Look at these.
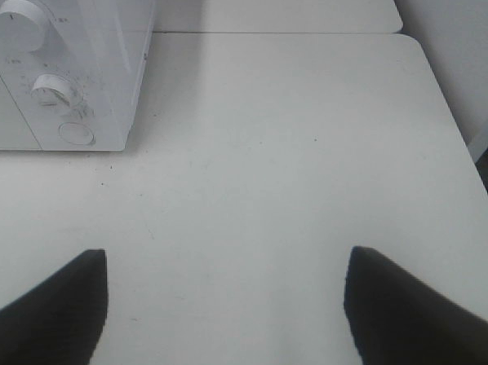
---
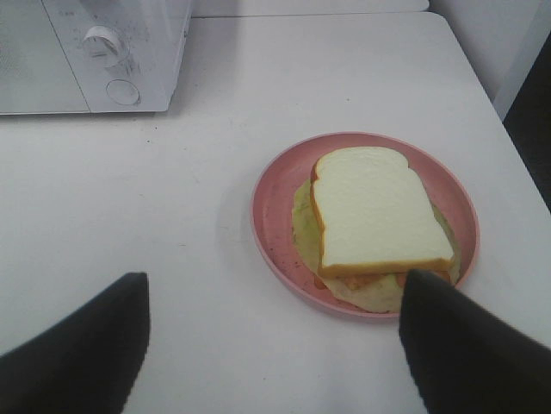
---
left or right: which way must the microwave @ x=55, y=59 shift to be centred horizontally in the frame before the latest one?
right

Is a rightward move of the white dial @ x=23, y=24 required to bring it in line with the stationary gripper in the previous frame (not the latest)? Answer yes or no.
yes

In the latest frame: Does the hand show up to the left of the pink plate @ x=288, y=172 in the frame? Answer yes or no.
yes

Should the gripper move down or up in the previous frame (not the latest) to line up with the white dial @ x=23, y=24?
up

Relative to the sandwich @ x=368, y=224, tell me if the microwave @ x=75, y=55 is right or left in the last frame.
left

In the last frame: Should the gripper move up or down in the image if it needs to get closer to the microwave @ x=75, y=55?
up

